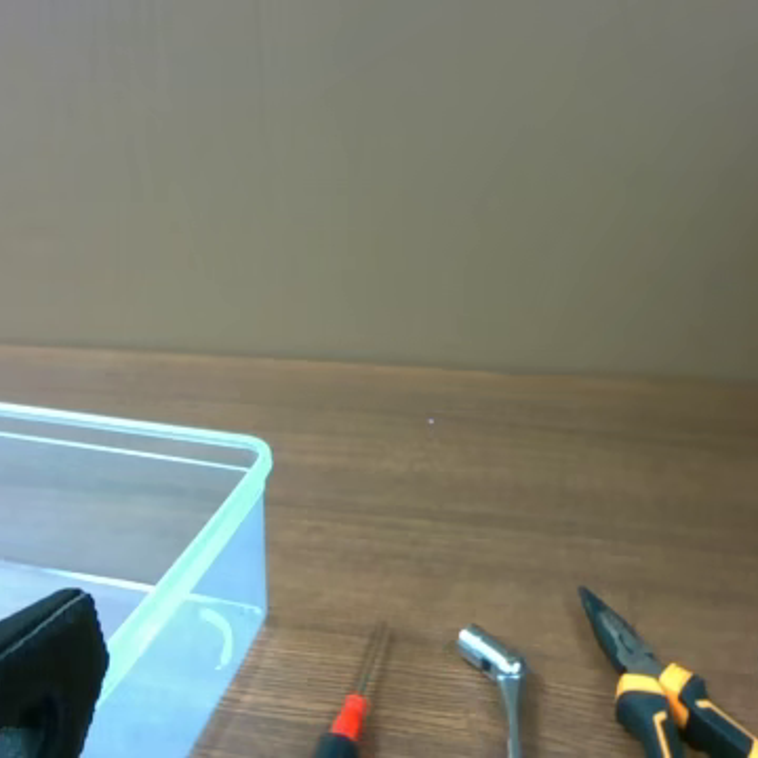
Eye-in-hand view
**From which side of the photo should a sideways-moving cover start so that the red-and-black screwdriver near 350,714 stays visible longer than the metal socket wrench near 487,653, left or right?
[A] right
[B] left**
A

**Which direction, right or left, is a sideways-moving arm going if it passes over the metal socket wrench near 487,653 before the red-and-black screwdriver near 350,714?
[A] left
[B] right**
A

